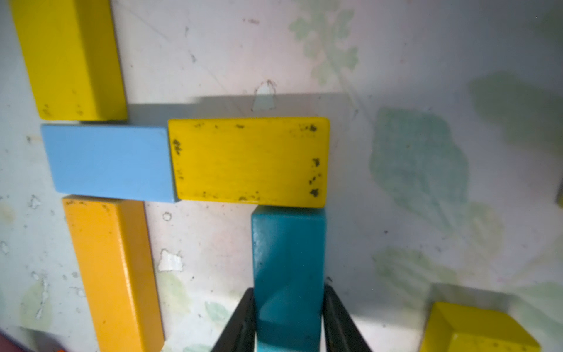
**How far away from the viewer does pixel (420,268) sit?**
about 86 millimeters

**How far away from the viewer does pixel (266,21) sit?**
about 74 millimeters

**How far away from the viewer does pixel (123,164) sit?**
about 81 millimeters

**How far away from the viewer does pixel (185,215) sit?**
about 100 millimeters

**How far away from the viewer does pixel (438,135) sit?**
about 73 millimeters

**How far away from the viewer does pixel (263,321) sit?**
about 83 millimeters

